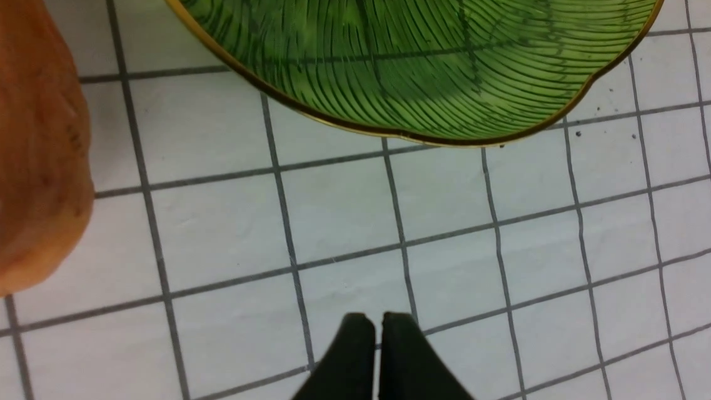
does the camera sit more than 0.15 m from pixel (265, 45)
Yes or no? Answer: yes
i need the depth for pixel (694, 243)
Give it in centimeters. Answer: 30.7 cm
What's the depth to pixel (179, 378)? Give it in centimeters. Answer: 20.7 cm
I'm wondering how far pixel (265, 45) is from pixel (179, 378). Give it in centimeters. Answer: 12.7 cm
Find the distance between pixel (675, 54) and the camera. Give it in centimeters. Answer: 31.0 cm
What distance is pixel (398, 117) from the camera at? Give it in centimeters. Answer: 22.1 cm
